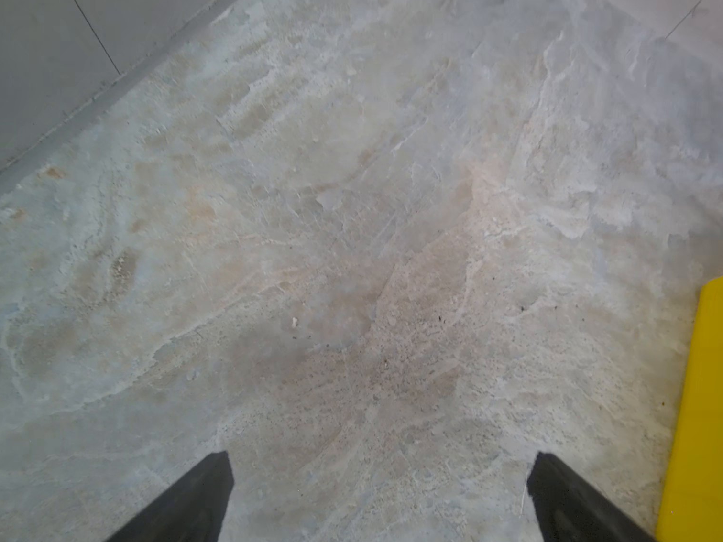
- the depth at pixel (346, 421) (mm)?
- 184 mm.
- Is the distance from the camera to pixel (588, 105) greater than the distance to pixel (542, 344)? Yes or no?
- Yes.
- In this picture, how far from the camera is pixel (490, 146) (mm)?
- 247 mm.
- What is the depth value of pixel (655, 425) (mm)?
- 194 mm.
